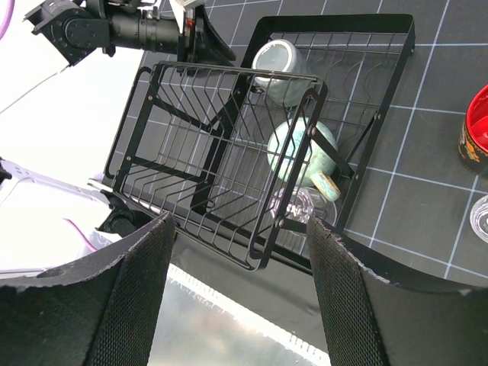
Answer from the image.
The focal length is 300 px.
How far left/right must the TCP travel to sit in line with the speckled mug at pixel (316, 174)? Right by 10.4 cm
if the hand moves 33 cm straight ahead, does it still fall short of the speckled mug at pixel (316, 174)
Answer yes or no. No
